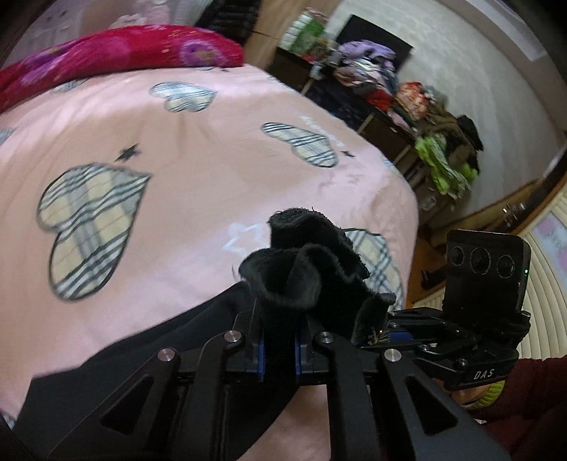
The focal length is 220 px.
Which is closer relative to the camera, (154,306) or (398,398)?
(398,398)

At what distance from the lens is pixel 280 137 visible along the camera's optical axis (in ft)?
1.598

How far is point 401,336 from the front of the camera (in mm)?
117

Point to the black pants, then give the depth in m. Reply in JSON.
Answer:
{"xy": [304, 269], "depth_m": 0.095}

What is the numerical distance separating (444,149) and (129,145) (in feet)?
6.313

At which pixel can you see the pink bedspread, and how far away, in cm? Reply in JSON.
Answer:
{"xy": [177, 141], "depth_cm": 33.3}

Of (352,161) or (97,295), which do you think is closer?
(97,295)

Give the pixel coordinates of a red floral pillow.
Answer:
(117,57)

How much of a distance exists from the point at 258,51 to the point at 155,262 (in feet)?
7.044

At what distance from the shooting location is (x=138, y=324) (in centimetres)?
17.3

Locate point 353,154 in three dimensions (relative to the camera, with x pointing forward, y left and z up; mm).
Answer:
(592, -224, 254)

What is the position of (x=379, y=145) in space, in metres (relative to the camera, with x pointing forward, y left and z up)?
(1.606, -0.857, 0.803)

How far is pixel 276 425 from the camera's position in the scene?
0.166m

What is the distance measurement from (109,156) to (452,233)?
45.7cm

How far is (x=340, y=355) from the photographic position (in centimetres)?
6.7

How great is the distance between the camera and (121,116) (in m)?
0.305

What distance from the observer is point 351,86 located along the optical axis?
1.373 meters

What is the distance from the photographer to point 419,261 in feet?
5.191

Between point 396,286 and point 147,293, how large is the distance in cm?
39.3
